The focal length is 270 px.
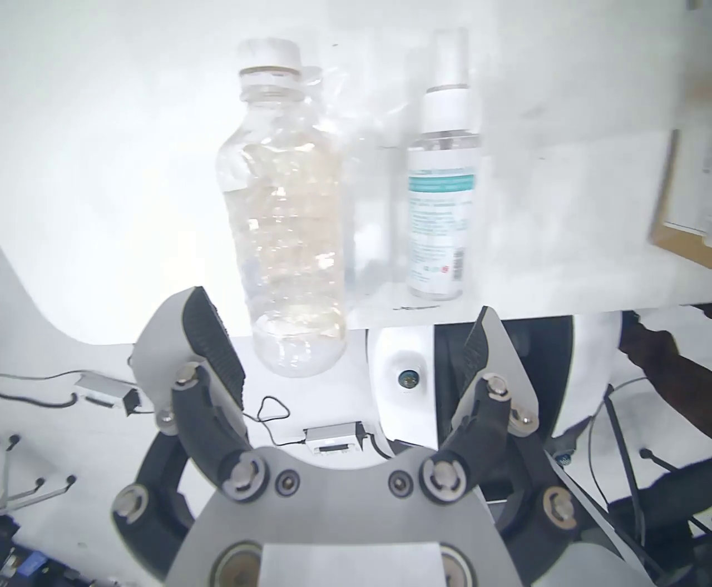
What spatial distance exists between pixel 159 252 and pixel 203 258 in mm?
36

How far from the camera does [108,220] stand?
193 millimetres

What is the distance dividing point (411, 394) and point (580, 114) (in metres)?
0.596

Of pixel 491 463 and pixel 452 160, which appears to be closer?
pixel 491 463

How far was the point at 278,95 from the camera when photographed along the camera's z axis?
0.121 metres

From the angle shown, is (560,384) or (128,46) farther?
(560,384)

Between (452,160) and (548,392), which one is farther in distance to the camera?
(548,392)

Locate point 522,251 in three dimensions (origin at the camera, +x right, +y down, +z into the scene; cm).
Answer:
(13.0, -3.3, 19.2)

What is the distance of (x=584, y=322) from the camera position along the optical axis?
0.559 m

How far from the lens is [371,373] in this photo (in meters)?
0.648

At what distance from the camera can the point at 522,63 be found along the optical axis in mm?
139

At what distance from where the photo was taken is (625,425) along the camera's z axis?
47.49 inches

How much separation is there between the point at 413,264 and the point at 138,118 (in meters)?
0.201

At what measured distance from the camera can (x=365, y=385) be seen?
43.88 inches

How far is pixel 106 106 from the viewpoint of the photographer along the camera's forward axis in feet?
0.512

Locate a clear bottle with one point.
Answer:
(286,221)

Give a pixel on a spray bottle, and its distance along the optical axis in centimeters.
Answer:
[443, 183], 13.9 centimeters

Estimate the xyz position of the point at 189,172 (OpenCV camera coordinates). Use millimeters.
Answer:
(-107, -85, 177)

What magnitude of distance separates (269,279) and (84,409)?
1713 millimetres
